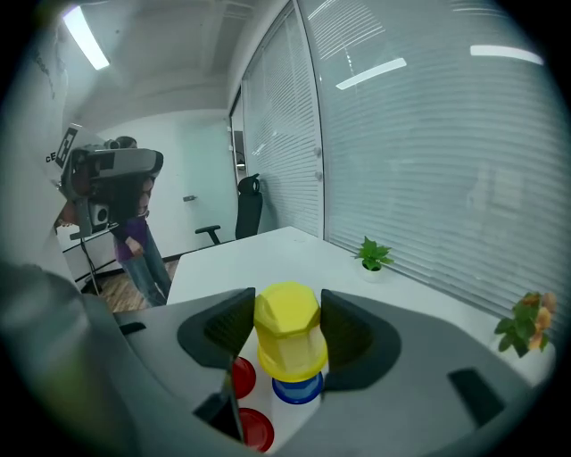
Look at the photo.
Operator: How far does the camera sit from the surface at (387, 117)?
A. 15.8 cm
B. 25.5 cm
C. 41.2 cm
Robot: B.
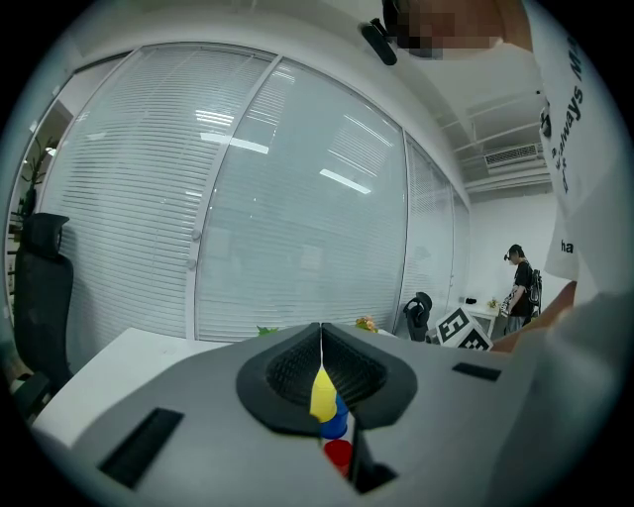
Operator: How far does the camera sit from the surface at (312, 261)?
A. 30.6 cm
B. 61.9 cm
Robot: B.
